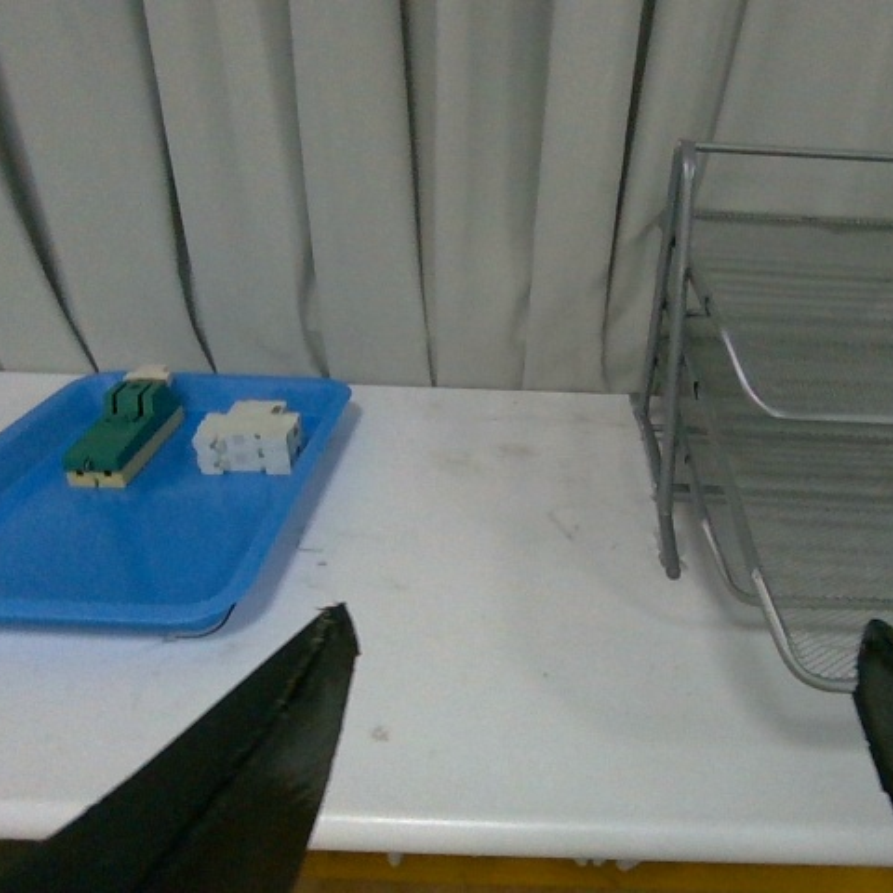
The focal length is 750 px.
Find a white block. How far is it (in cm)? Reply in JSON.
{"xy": [250, 441], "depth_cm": 59.3}
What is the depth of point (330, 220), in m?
0.644
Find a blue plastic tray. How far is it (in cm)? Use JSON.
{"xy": [43, 540], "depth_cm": 52.5}
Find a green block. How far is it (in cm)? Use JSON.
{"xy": [123, 425], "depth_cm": 61.1}
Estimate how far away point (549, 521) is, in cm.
56.2
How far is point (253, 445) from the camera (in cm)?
59.5
